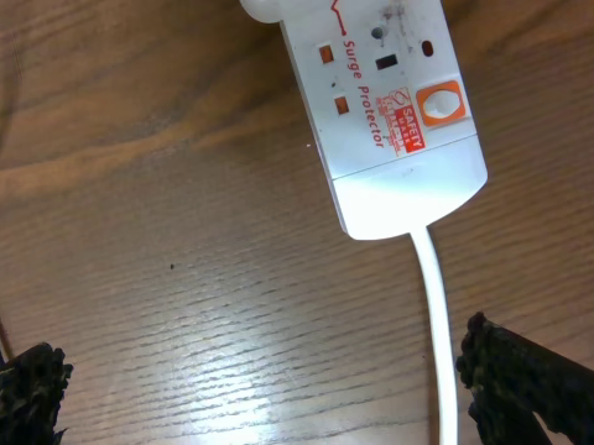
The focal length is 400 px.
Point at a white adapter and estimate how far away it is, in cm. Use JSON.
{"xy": [371, 55], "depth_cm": 16.5}
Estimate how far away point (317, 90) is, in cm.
16.9
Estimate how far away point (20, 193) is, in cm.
21.5
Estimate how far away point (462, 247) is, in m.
0.19
